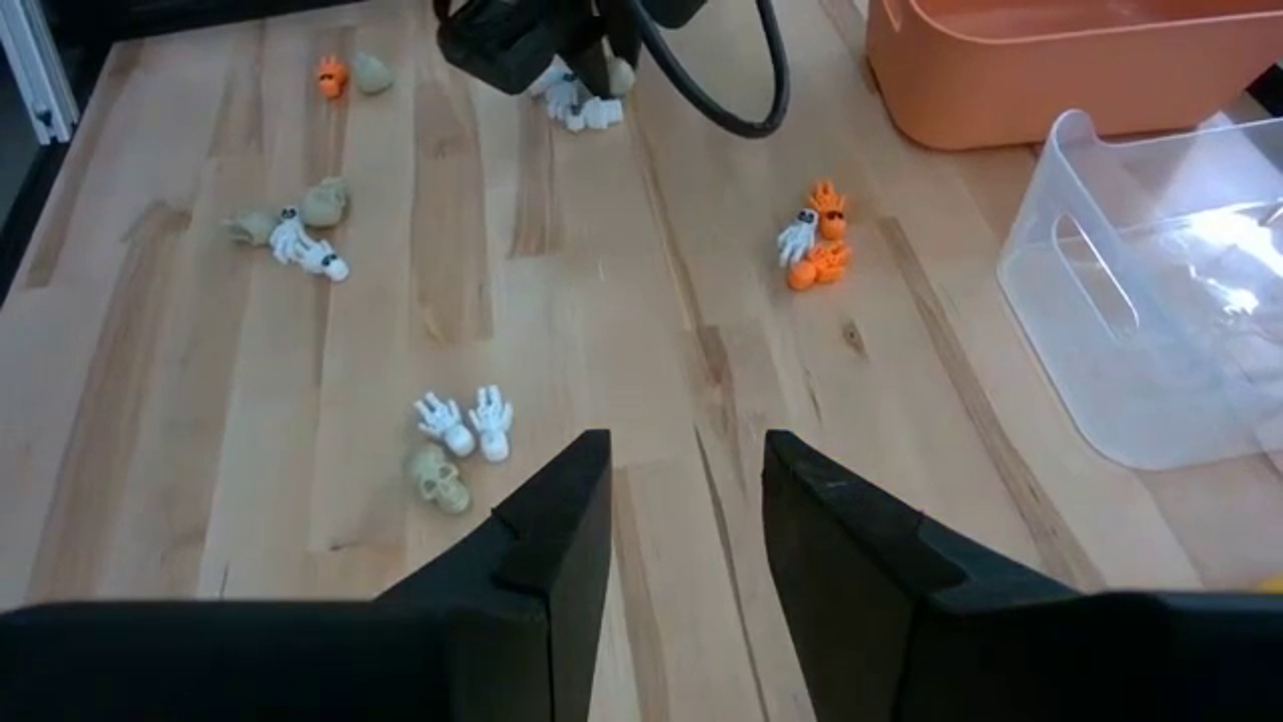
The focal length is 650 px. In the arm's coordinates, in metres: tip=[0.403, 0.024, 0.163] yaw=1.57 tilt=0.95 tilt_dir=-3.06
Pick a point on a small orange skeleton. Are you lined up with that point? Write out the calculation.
Small orange skeleton: pixel (816, 267)
Going straight down, the gripper lands at: (715, 648)
Offset right in the picture ≈ 0.060 m
Offset up in the picture ≈ 0.170 m
Picture right, in the arm's axes = (cos(yaw), sin(yaw)) = (cos(1.57), sin(1.57)) = (0.001, 1.000)
Picture up, in the arm's axes = (-sin(yaw), cos(yaw)) = (-1.000, 0.001)
Move = offset right × picture right + offset up × picture up = 0.060 × (0.001, 1.000) + 0.170 × (-1.000, 0.001) = (-0.170, 0.060) m
Target = tip + move = (0.403, 0.024) + (-0.170, 0.060) = (0.233, 0.084) m
Length of the move = √((-0.170)² + 0.060²) = 0.180 m
Lined up (within 0.02 m)? 0.180 ≥ 0.02, so no
